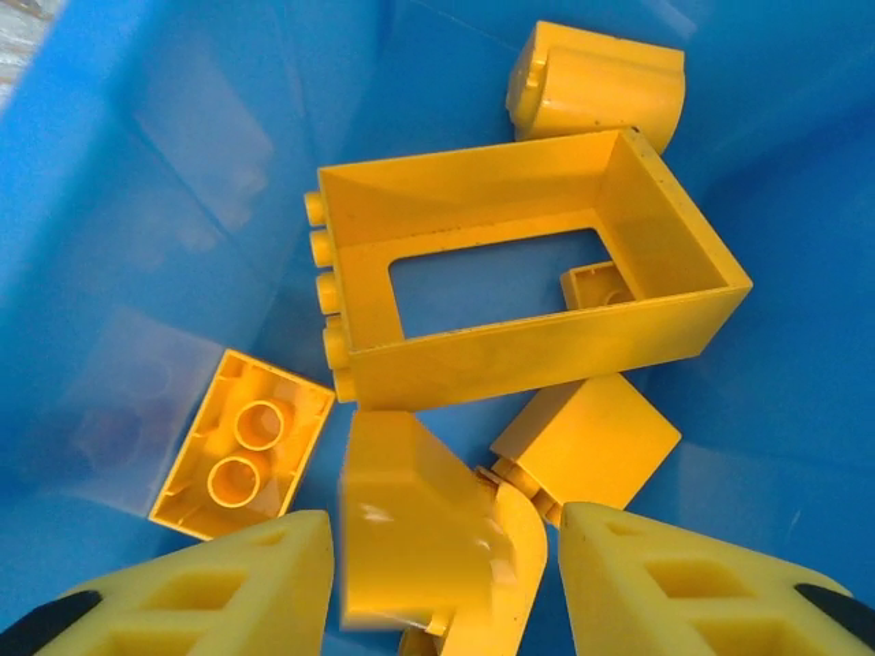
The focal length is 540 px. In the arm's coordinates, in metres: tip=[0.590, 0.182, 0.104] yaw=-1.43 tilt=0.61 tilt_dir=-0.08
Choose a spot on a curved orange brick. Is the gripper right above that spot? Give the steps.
Curved orange brick: pixel (424, 540)
Going straight down, the gripper lands at: (444, 529)
Offset right in the picture ≈ -0.003 m
Offset up in the picture ≈ -0.002 m
Picture right, in the arm's axes = (cos(yaw), sin(yaw)) = (cos(-1.43), sin(-1.43)) = (0.140, -0.990)
Picture up, in the arm's axes = (-sin(yaw), cos(yaw)) = (0.990, 0.140)
Move = offset right · picture right + offset up · picture up = -0.003 · (0.140, -0.990) + (-0.002) · (0.990, 0.140) = (-0.002, 0.003) m
Target = tip + move = (0.590, 0.182) + (-0.002, 0.003) = (0.588, 0.185) m
Distance to move = √((-0.002)² + 0.003²) = 0.004 m
Lined up (within 0.02 m)? 0.004 < 0.02, so yes
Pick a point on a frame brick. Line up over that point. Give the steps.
Frame brick: pixel (527, 274)
Going straight down, the gripper lands at: (444, 529)
Offset right in the picture ≈ 0.041 m
Offset up in the picture ≈ 0.066 m
Picture right, in the arm's axes = (cos(yaw), sin(yaw)) = (cos(-1.43), sin(-1.43)) = (0.140, -0.990)
Picture up, in the arm's axes = (-sin(yaw), cos(yaw)) = (0.990, 0.140)
Move = offset right · picture right + offset up · picture up = 0.041 · (0.140, -0.990) + 0.066 · (0.990, 0.140) = (0.071, -0.031) m
Target = tip + move = (0.590, 0.182) + (0.071, -0.031) = (0.661, 0.151) m
Distance to move = √(0.071² + (-0.031)²) = 0.077 m
Lined up already (within 0.02 m)? 0.077 ≥ 0.02, so no
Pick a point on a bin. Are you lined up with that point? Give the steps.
Bin: pixel (123, 205)
Going straight down, the gripper lands at: (444, 529)
Offset right in the picture ≈ -0.047 m
Offset up in the picture ≈ 0.049 m
Picture right, in the arm's axes = (cos(yaw), sin(yaw)) = (cos(-1.43), sin(-1.43)) = (0.140, -0.990)
Picture up, in the arm's axes = (-sin(yaw), cos(yaw)) = (0.990, 0.140)
Move = offset right · picture right + offset up · picture up = -0.047 · (0.140, -0.990) + 0.049 · (0.990, 0.140) = (0.042, 0.053) m
Target = tip + move = (0.590, 0.182) + (0.042, 0.053) = (0.632, 0.235) m
Distance to move = √(0.042² + 0.053²) = 0.068 m
Lined up (within 0.02 m)? 0.068 ≥ 0.02, so no
